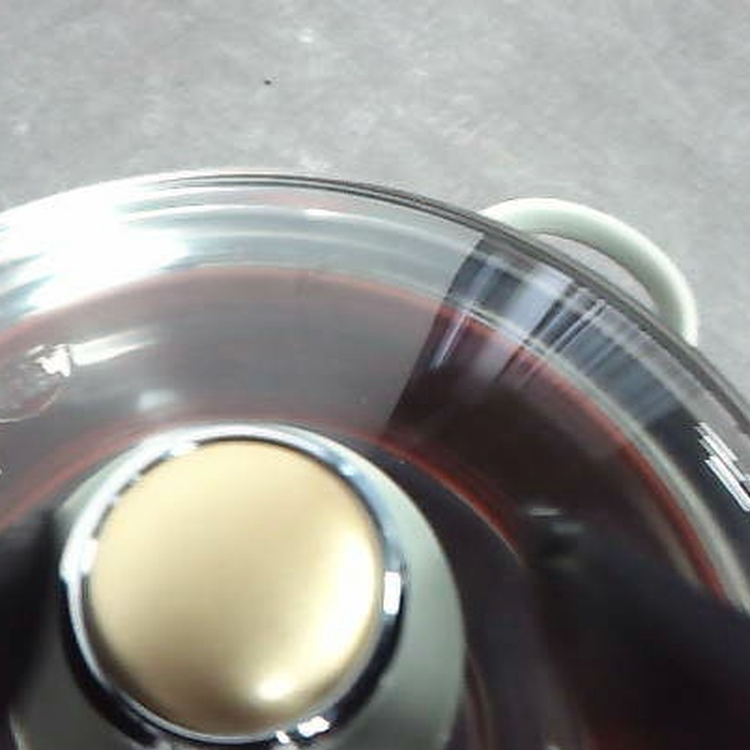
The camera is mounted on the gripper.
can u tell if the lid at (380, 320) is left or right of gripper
right
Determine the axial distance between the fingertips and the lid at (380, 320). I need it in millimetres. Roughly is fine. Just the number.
93
